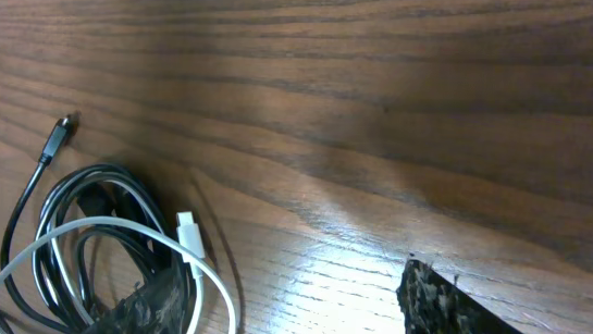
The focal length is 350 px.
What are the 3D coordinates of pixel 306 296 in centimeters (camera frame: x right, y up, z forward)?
(0.4, -5.4, 14.5)

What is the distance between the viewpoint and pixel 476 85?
11.7 cm

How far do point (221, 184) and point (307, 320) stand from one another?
70mm

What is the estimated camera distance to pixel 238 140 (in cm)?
15.6

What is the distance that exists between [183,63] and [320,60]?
0.071 metres

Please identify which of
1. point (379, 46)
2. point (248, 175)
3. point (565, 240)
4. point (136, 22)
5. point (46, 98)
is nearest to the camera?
point (565, 240)

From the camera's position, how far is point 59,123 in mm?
203

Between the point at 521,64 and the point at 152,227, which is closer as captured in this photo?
the point at 521,64

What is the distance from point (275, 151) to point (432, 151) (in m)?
0.061

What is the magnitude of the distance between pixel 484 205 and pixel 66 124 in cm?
22.0

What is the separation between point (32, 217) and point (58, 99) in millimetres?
83

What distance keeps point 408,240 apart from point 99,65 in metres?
0.185

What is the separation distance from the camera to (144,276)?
16.8 centimetres

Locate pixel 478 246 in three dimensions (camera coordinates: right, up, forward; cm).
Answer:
(6.0, -2.6, 11.8)

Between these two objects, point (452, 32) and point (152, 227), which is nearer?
point (452, 32)

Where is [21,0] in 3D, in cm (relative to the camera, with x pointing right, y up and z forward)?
(-18.1, 10.9, 22.5)

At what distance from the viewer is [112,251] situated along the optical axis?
19.5 centimetres

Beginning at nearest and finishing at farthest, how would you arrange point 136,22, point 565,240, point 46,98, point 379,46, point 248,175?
point 565,240 → point 379,46 → point 248,175 → point 136,22 → point 46,98

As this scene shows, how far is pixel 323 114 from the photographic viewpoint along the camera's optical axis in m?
0.139

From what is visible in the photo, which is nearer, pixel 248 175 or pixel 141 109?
pixel 248 175

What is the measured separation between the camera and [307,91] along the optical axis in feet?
0.466

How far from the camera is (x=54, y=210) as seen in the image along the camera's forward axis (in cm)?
18.6

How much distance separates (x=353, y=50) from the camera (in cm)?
13.4
